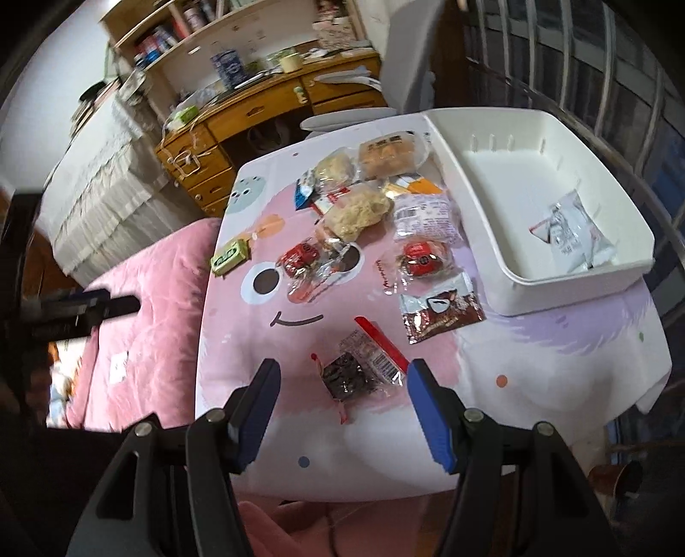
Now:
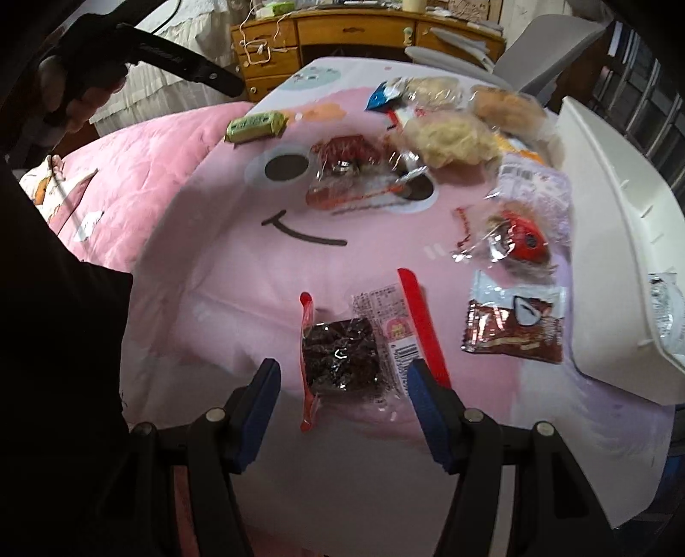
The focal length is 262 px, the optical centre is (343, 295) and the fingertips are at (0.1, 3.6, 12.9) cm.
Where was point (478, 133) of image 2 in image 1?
[369, 201]
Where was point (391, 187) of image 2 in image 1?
[333, 269]
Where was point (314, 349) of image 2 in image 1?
[329, 379]
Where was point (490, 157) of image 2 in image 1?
[387, 209]
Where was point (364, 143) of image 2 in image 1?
[305, 248]
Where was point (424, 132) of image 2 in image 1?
[337, 221]
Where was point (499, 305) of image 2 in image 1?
[419, 309]
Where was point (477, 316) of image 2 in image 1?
[411, 321]
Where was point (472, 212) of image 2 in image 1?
[386, 258]
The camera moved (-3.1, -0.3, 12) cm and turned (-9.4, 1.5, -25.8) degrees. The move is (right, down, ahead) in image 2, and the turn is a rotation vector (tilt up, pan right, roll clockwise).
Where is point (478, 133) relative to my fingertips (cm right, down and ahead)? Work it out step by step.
Match in image 1: (369, 201)
Lens distortion: too large to triangulate
Estimated depth ≈ 17.4 cm
Right of the camera ≈ 11.7 cm
Down from the camera ≈ -14.2 cm
Offset = (right, down, depth) − fingertips = (11.7, -14.2, 17.4) − (0.1, 3.6, 12.9) = (11.6, -17.8, 4.5) cm
Would the fingertips close on that exact spot? no
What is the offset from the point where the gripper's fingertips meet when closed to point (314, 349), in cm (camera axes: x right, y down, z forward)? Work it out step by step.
Match in image 1: (329, 379)
Lens distortion: small
Without the rotation = (329, 379) rotated by (9.4, -1.5, 25.8) degrees = (298, 320)
Disparity in y = 320 − 349 = -29 px
Pixels from centre = 320 − 295 = 25 px
Depth = (focal length × move down − pixels from centre × move ahead) ÷ disparity = (262 × (-0.3) − 25 × 12) ÷ (-29) = (-78.6 − 300) ÷ (-29) = -378.6 ÷ (-29) = 13.1 cm
Right of the camera = (x − centre x) × depth ÷ focal length = (314 − 343) × 13.1 ÷ 262 = -1.4 cm
Down from the camera = (y − centre y) × depth ÷ focal length = (349 − 295) × 13.1 ÷ 262 = 2.7 cm
Offset = (right, down, depth) − fingertips = (-1.4, 2.7, 13.1) − (0.1, 3.6, 12.9) = (-1.5, -0.9, 0.2) cm
Would the fingertips close on that exact spot? yes
